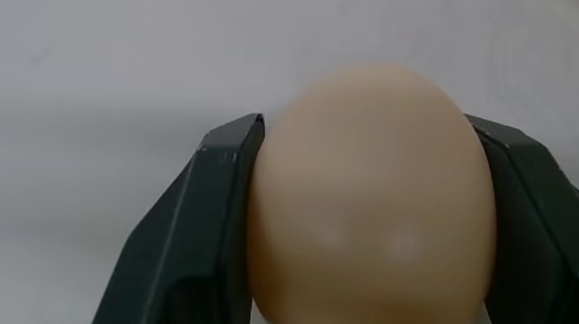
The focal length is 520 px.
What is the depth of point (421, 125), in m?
0.07
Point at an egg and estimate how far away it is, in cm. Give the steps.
Position in the image: (373, 202)
Endpoints: (248, 224), (493, 224)
Apparent size = 493 − 248 = 245 px
Actual size ≈ 3.5 cm
Depth = focal length × actual size ÷ apparent size = 520 × 3.5 ÷ 245 = 7.4 cm
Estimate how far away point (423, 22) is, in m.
0.12
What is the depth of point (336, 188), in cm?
7.0
